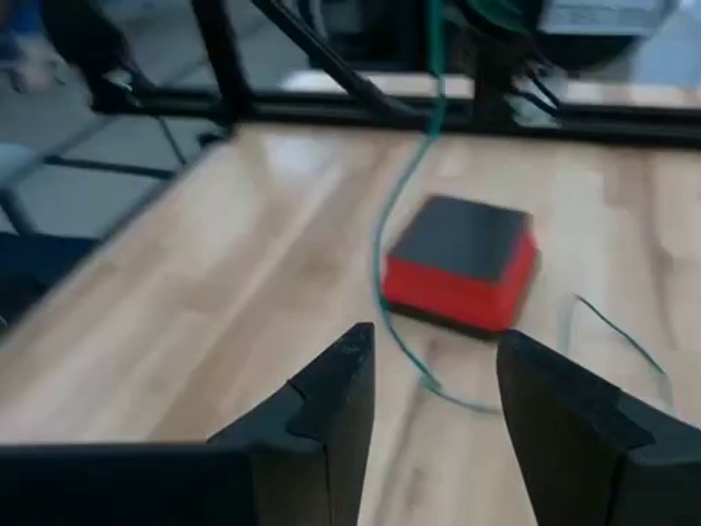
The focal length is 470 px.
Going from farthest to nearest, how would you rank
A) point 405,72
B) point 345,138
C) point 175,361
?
point 405,72
point 345,138
point 175,361

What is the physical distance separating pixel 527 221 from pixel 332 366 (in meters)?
0.333

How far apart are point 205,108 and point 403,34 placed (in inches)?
79.25

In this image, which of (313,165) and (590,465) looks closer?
(590,465)

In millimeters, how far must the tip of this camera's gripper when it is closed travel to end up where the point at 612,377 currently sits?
275

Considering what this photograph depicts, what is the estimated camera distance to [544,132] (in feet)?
1.822

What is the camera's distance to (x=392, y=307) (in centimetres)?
39.3

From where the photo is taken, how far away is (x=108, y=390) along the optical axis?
38.2 centimetres

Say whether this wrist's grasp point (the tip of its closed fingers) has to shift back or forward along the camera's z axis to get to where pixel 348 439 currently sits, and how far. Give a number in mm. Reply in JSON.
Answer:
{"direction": "back", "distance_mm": 35}

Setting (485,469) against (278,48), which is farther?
(278,48)

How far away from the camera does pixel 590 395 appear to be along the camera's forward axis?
0.230 ft

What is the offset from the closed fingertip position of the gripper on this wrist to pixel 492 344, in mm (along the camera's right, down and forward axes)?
(89, 43, 248)

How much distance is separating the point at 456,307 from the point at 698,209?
0.927ft

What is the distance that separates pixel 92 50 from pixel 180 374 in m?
0.580

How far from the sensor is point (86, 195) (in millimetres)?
2076

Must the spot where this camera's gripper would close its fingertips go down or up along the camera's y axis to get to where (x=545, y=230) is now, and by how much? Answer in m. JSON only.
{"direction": "up", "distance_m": 0.051}

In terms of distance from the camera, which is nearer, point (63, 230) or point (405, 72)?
point (63, 230)

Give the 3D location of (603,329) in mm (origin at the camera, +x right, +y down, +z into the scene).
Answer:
(197, 52, 349)

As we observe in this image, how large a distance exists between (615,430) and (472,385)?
0.286 metres

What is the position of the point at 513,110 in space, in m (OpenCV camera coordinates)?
(0.200, -0.187, 0.564)

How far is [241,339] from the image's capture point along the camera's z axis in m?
0.400

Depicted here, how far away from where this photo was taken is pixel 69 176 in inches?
87.78

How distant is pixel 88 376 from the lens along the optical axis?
396mm

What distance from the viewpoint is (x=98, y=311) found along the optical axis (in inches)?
17.73

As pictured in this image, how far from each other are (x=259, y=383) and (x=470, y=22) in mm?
427

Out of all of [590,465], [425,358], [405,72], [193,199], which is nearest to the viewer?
[590,465]

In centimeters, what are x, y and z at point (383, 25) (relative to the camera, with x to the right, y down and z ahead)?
(18.2, -127.9, 254.3)
